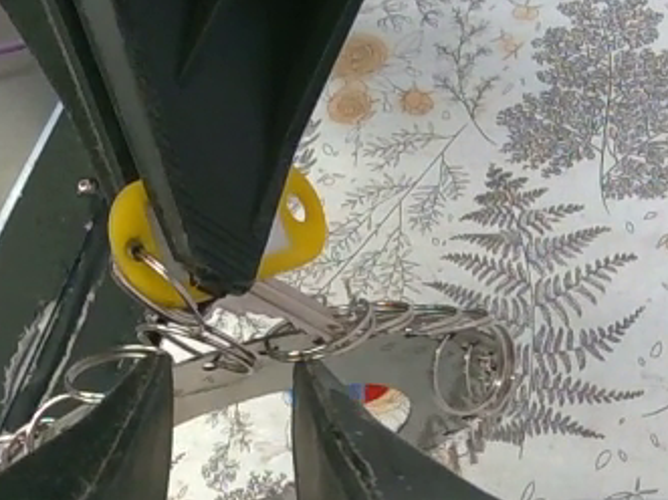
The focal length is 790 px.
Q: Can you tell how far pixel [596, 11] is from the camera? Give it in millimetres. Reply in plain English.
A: The distance from the camera to pixel [596, 11] is 498 mm.
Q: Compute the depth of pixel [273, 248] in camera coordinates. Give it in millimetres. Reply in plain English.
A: The depth of pixel [273, 248] is 141 mm.
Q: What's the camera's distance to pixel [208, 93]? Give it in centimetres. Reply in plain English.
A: Pixel [208, 93] is at a depth of 13 cm.
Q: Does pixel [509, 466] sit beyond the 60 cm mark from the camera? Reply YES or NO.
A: NO
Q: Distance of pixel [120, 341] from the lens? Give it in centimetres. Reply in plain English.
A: From where the picture was taken, pixel [120, 341] is about 42 cm away.
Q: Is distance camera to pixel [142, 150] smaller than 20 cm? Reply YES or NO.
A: YES
